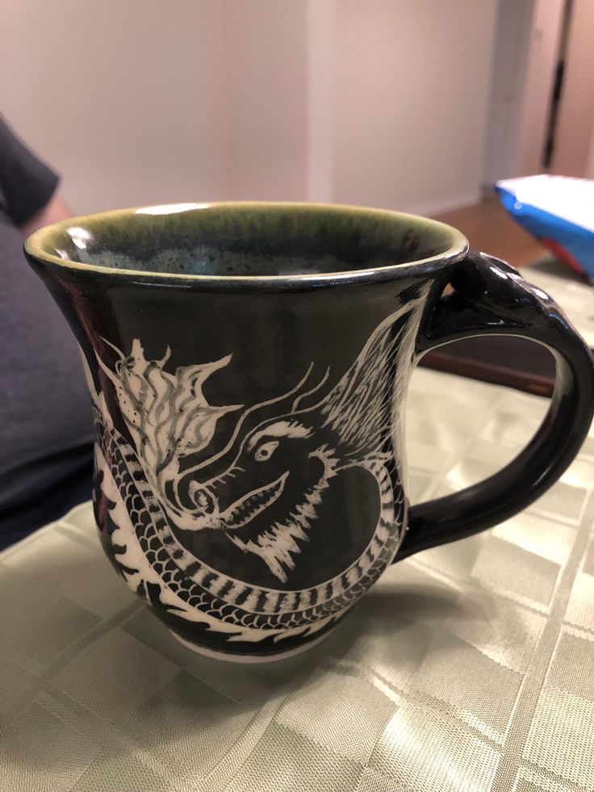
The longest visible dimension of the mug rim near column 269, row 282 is 9 cm.
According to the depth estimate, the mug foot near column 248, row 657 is 22 cm from the camera.
